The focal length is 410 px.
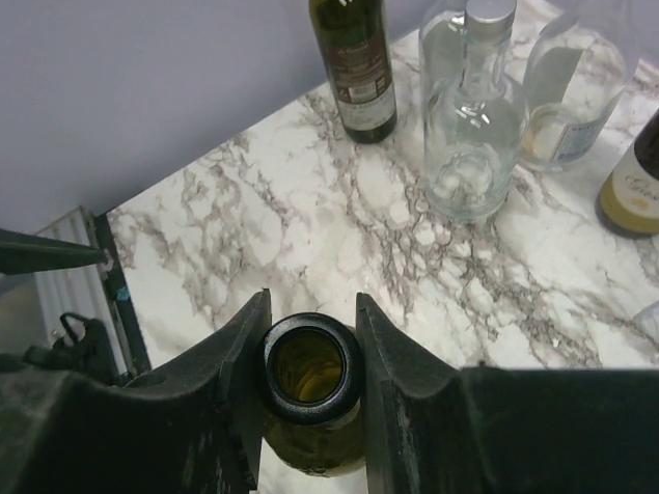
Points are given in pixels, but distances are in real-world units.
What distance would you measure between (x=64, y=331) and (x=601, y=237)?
0.66 meters

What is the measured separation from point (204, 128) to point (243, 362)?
0.58 m

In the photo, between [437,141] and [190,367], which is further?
[437,141]

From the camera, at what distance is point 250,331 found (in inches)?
4.17

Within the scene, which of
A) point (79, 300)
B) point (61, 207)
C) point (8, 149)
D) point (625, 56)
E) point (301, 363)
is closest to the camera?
point (301, 363)

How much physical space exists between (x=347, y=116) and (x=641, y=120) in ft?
1.14

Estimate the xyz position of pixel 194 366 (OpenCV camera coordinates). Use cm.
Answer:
(-2.8, 2.5, 8.3)

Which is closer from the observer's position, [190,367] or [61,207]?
[190,367]

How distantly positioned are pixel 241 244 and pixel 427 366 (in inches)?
18.39

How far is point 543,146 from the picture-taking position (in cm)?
43.1

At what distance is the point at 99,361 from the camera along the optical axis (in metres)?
0.50

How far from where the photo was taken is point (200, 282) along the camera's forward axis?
1.698 ft

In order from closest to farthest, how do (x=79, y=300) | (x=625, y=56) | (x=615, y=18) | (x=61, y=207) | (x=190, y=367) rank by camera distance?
(x=190, y=367)
(x=615, y=18)
(x=625, y=56)
(x=79, y=300)
(x=61, y=207)

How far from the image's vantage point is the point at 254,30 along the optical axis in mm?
534

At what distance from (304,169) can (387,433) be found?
503 mm

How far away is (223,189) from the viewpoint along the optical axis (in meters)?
0.57

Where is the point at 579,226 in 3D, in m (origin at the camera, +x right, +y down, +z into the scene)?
(0.272, -0.022, 0.436)

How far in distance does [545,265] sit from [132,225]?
0.54 m

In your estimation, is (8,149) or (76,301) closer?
(8,149)

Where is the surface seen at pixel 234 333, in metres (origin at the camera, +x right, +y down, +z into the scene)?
(-0.024, 0.022, 0.103)

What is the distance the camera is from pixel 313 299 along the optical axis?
0.47 m

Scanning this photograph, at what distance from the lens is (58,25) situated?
0.43 m

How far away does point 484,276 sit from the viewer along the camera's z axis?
1.439 feet
